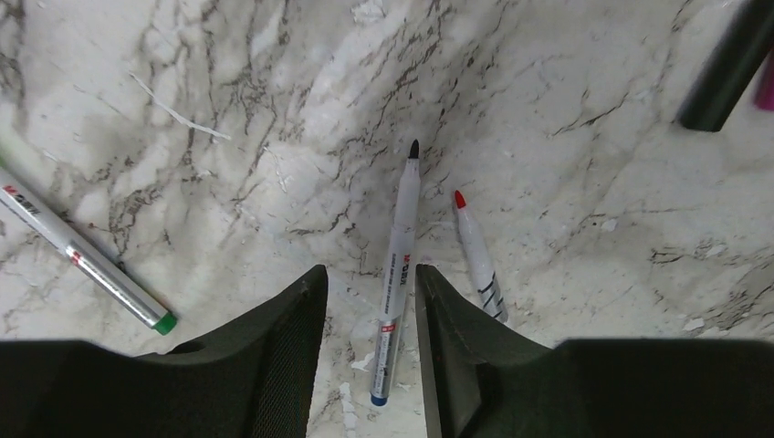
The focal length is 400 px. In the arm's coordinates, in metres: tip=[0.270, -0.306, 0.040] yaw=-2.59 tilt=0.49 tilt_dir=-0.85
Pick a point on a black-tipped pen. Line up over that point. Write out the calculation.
Black-tipped pen: pixel (414, 145)
Spot straight below the gripper: (378, 245)
Offset right in the image ≈ 0.015 m
Offset up in the image ≈ 0.044 m
Image right, in the arm's axes = (cos(yaw), sin(yaw)) = (cos(-2.59), sin(-2.59)) = (-0.852, -0.524)
Image up, in the arm's axes = (-sin(yaw), cos(yaw)) = (0.524, -0.852)
Move = offset right × image right + offset up × image up = 0.015 × (-0.852, -0.524) + 0.044 × (0.524, -0.852) = (0.010, -0.045) m
Goal = tip + move = (0.270, -0.306) + (0.010, -0.045) = (0.280, -0.351) m
Distance to move = √(0.010² + (-0.045)²) = 0.046 m
Lined up before moving (within 0.02 m)? 0.046 ≥ 0.02, so no
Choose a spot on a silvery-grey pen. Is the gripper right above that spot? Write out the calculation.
Silvery-grey pen: pixel (17, 198)
Spot straight below the gripper: (378, 245)
Offset right in the image ≈ -0.151 m
Offset up in the image ≈ 0.020 m
Image right, in the arm's axes = (cos(yaw), sin(yaw)) = (cos(-2.59), sin(-2.59)) = (-0.852, -0.524)
Image up, in the arm's axes = (-sin(yaw), cos(yaw)) = (0.524, -0.852)
Move = offset right × image right + offset up × image up = -0.151 × (-0.852, -0.524) + 0.020 × (0.524, -0.852) = (0.139, 0.062) m
Goal = tip + move = (0.270, -0.306) + (0.139, 0.062) = (0.409, -0.244) m
Distance to move = √(0.139² + 0.062²) = 0.152 m
Lined up (within 0.02 m)? 0.152 ≥ 0.02, so no
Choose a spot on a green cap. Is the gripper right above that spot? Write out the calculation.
Green cap: pixel (165, 324)
Spot straight below the gripper: (378, 245)
Offset right in the image ≈ -0.103 m
Offset up in the image ≈ -0.045 m
Image right, in the arm's axes = (cos(yaw), sin(yaw)) = (cos(-2.59), sin(-2.59)) = (-0.852, -0.524)
Image up, in the arm's axes = (-sin(yaw), cos(yaw)) = (0.524, -0.852)
Move = offset right × image right + offset up × image up = -0.103 × (-0.852, -0.524) + (-0.045) × (0.524, -0.852) = (0.064, 0.092) m
Goal = tip + move = (0.270, -0.306) + (0.064, 0.092) = (0.334, -0.214) m
Distance to move = √(0.064² + 0.092²) = 0.112 m
Lined up (within 0.02 m)? 0.112 ≥ 0.02, so no
